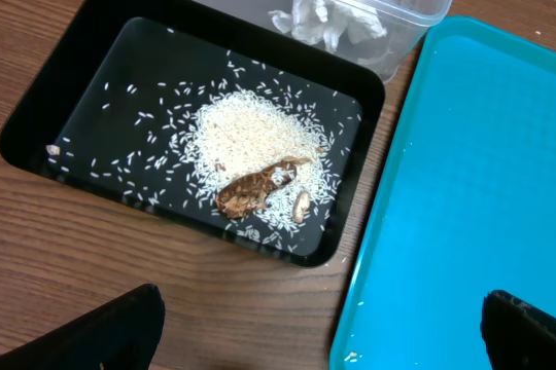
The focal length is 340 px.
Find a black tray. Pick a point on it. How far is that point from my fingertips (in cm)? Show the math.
Where the fingertips would meet: pixel (321, 303), depth ~ 9.5 cm
Black tray: pixel (143, 42), depth ~ 31.6 cm
Forward = object depth - fingertip depth = 31.6 - 9.5 = 22.1 cm
Right of the fingertips ~ -17.2 cm
Down from the fingertips ~ -17.0 cm
Straight-line distance = sqrt(forward**2 + right**2 + down**2) = sqrt(22.1**2 + (-17.2)**2 + (-17.0)**2) = 32.8 cm
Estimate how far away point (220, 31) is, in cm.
31.1
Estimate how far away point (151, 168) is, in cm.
29.2
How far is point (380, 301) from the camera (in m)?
0.30
